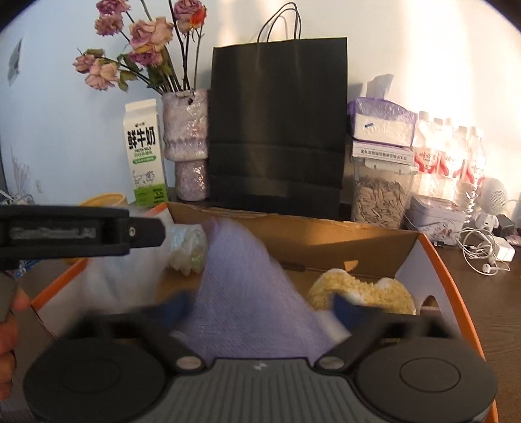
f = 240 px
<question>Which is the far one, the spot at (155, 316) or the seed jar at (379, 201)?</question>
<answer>The seed jar at (379, 201)</answer>
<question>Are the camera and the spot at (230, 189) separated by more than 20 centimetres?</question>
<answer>Yes</answer>
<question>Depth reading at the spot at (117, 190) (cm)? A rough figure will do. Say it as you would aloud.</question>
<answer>Seventy-three centimetres</answer>
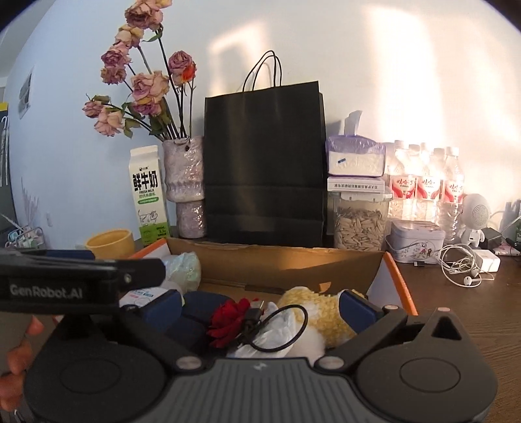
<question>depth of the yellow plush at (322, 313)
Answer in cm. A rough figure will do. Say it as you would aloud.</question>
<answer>Twenty centimetres</answer>
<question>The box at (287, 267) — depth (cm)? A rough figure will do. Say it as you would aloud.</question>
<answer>Thirty-two centimetres</answer>
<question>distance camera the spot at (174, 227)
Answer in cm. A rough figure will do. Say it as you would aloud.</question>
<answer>Sixty-one centimetres</answer>
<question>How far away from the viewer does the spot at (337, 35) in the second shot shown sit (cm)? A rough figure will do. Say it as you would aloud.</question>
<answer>Thirty-nine centimetres</answer>
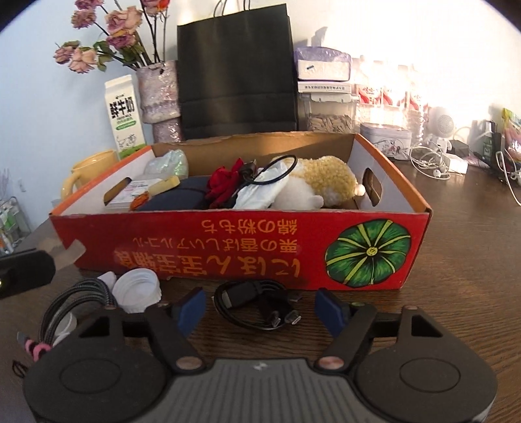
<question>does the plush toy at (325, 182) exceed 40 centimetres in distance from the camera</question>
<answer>No</answer>
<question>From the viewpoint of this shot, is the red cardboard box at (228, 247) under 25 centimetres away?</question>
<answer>Yes</answer>
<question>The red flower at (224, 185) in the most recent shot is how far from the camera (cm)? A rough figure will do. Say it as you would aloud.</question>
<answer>Twenty-two centimetres</answer>
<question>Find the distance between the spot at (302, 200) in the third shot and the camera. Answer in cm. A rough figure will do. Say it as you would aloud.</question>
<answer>Nineteen centimetres</answer>
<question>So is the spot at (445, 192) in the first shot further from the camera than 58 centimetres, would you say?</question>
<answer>No</answer>
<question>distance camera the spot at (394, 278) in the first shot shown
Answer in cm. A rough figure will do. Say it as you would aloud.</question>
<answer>Twenty-six centimetres</answer>
